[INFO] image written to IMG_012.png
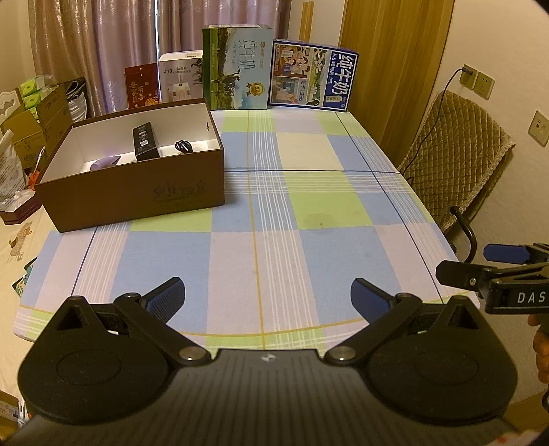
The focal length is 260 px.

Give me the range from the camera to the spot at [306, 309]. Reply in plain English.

Looking through the camera, the spot at [306, 309] is about 0.324 m away.

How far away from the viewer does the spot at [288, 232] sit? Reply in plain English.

The spot at [288, 232] is at a depth of 0.422 m.

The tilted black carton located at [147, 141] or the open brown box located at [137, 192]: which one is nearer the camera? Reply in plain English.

The nearer to the camera, of the tilted black carton located at [147, 141] and the open brown box located at [137, 192], is the open brown box.

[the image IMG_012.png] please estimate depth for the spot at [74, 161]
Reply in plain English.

Seen from the camera, the spot at [74, 161] lies at a depth of 0.454 m.

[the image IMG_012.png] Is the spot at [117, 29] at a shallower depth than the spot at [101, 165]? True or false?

False.

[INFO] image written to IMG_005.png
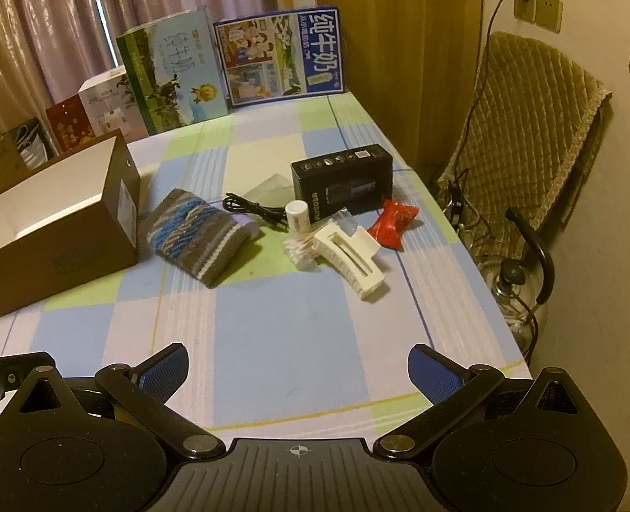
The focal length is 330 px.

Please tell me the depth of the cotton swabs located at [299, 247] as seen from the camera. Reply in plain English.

In camera coordinates, the cotton swabs located at [299, 247] have a depth of 0.413 m.

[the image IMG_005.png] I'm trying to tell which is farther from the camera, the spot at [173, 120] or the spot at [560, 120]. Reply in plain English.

From the camera's viewpoint, the farther of the spot at [173, 120] and the spot at [560, 120] is the spot at [173, 120].

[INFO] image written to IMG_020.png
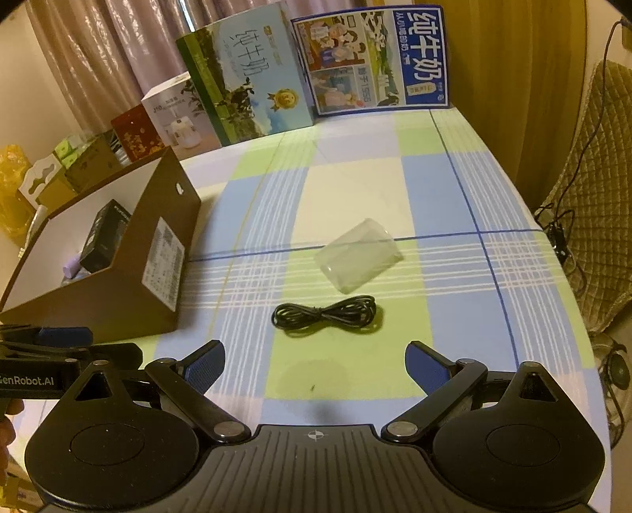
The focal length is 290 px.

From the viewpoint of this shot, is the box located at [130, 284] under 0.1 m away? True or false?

False.

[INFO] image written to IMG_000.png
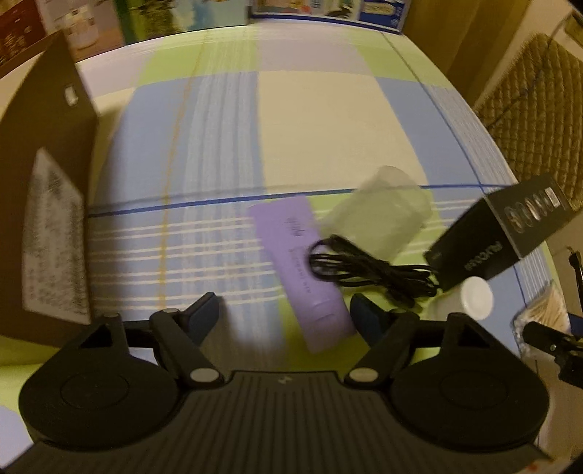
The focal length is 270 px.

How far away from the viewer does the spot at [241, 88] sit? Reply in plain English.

Along the camera's viewing axis, the spot at [241, 88] is 0.253 m out.

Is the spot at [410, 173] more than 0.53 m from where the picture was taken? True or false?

False.

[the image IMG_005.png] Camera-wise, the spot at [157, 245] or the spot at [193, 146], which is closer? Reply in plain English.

In the depth comparison of the spot at [157, 245] and the spot at [193, 146], the closer one is the spot at [157, 245].

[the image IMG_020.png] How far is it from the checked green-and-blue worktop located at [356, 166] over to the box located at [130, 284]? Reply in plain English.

The distance of the checked green-and-blue worktop located at [356, 166] from the box located at [130, 284] is about 0.340 m.

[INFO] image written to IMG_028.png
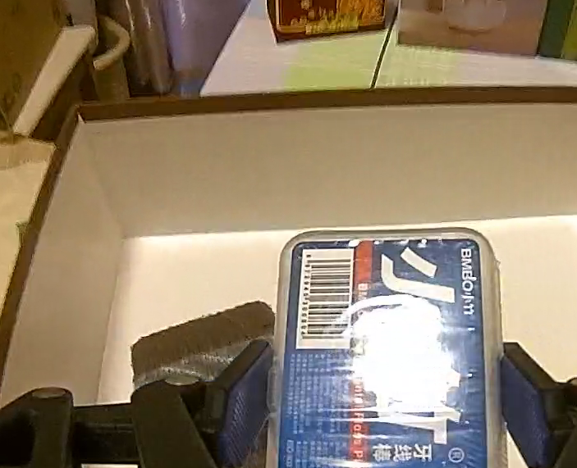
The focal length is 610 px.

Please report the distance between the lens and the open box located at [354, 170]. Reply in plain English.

From the lens, the open box located at [354, 170] is about 0.361 m away.

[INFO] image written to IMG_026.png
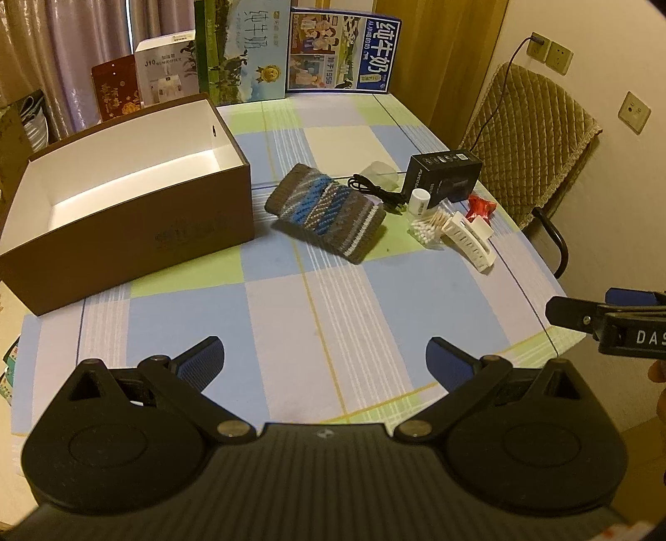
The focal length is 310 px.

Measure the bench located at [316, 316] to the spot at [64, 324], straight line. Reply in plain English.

Measured point to point, the bench located at [316, 316] and the spot at [64, 324] are 0.320 m apart.

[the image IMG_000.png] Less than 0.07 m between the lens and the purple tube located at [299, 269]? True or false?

False.

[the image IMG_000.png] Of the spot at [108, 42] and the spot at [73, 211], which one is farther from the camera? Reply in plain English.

Of the spot at [73, 211] and the spot at [108, 42], the one with the larger depth is the spot at [108, 42].

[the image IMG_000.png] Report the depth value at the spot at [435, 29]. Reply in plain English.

The distance between the lens and the spot at [435, 29] is 0.441 m.

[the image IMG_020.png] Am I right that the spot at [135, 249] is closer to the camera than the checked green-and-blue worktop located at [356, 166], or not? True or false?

True.

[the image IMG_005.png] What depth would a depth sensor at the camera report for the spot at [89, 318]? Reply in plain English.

Seen from the camera, the spot at [89, 318] lies at a depth of 0.372 m.

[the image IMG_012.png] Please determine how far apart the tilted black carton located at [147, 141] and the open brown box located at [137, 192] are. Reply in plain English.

A straight line from the tilted black carton located at [147, 141] to the open brown box located at [137, 192] would be 0.132 m long.

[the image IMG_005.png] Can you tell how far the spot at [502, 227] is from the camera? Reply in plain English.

The distance from the camera to the spot at [502, 227] is 0.819 m.

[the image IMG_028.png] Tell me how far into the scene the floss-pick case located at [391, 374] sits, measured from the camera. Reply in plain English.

Seen from the camera, the floss-pick case located at [391, 374] lies at a depth of 0.132 m.

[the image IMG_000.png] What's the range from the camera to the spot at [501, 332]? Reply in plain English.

From where the picture was taken, the spot at [501, 332] is about 0.158 m away.

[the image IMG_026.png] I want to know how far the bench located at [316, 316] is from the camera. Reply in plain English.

The camera sees the bench located at [316, 316] at a depth of 0.334 m.

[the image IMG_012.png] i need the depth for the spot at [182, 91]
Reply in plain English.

The estimated depth of the spot at [182, 91] from the camera is 0.670 m.

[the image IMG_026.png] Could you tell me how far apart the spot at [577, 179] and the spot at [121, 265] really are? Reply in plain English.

In the real scene, the spot at [577, 179] and the spot at [121, 265] are separated by 1.078 m, point to point.

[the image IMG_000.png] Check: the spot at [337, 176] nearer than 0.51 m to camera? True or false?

True.

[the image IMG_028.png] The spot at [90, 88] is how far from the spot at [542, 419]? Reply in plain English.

The actual distance between the spot at [542, 419] and the spot at [90, 88] is close to 1.394 m.

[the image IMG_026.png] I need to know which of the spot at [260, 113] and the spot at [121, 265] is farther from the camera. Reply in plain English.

Of the spot at [260, 113] and the spot at [121, 265], the more distant from the viewpoint is the spot at [260, 113].

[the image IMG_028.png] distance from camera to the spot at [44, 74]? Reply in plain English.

The spot at [44, 74] appears at a camera distance of 1.143 m.

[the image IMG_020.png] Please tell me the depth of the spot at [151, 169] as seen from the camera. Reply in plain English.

From the lens, the spot at [151, 169] is about 0.389 m away.

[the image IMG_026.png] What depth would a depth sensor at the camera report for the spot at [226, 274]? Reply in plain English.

The depth at the spot at [226, 274] is 0.355 m.

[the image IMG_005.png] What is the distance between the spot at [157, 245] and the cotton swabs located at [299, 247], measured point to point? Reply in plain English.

The spot at [157, 245] and the cotton swabs located at [299, 247] sit about 0.186 m from each other.

